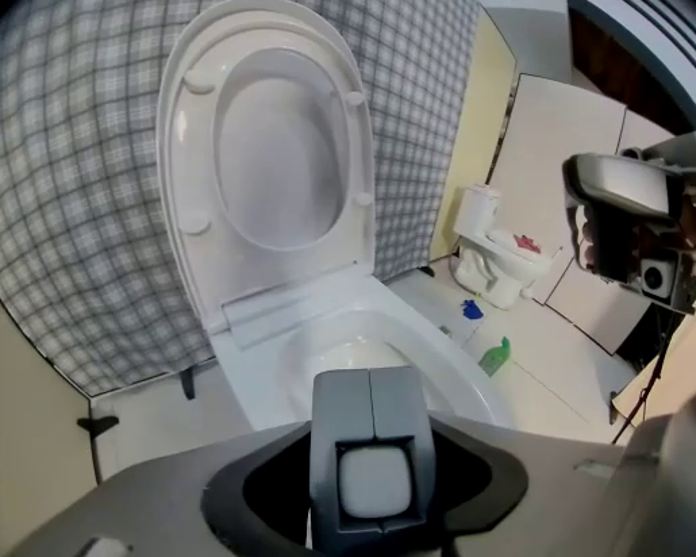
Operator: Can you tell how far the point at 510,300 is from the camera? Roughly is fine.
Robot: roughly 111 cm
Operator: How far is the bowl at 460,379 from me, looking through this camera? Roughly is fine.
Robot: roughly 27 cm
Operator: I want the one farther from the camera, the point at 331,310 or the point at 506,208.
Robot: the point at 506,208
